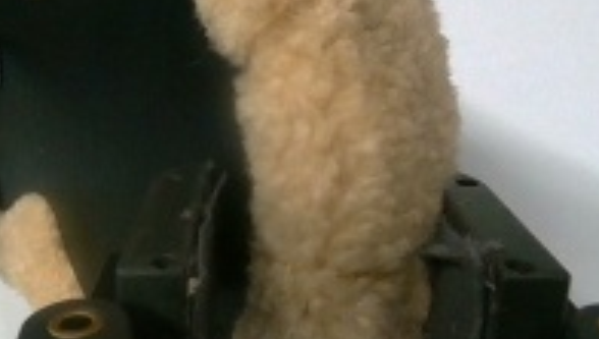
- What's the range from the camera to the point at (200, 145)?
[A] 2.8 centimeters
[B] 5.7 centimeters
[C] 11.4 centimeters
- [C]
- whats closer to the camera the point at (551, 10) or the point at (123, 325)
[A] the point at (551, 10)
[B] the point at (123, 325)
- [B]
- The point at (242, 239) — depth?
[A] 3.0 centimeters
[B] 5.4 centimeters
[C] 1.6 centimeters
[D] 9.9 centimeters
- [D]
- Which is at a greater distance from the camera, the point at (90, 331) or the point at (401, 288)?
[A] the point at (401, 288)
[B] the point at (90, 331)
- [A]
